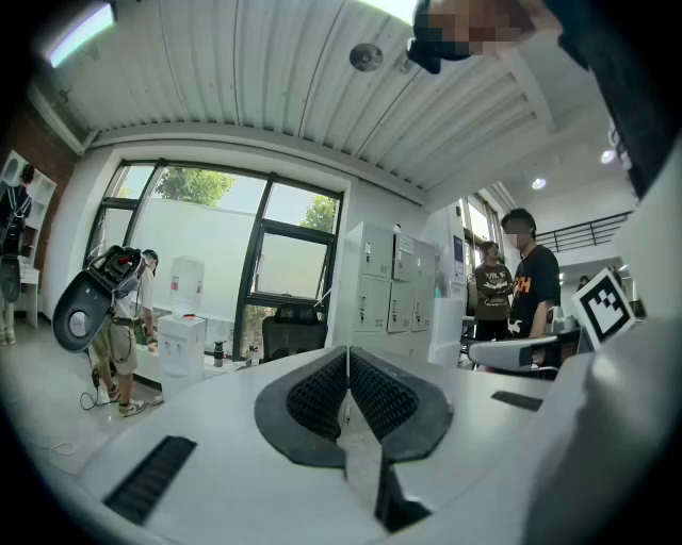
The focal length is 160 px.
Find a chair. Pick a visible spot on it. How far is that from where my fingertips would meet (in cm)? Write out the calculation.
Where the fingertips would meet: at (354, 345), depth ≈ 11.0 cm
Chair: at (293, 330), depth ≈ 119.9 cm
Ahead = object depth - fingertip depth = 119.9 - 11.0 = 108.9 cm
Right of the fingertips ≈ -40.3 cm
Down from the fingertips ≈ 41.6 cm
Straight-line distance = sqrt(ahead^2 + right^2 + down^2) = sqrt(108.9^2 + (-40.3)^2 + 41.6^2) = 123.3 cm
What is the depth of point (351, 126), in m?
1.328
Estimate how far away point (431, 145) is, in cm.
139.6
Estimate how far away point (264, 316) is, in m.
1.585
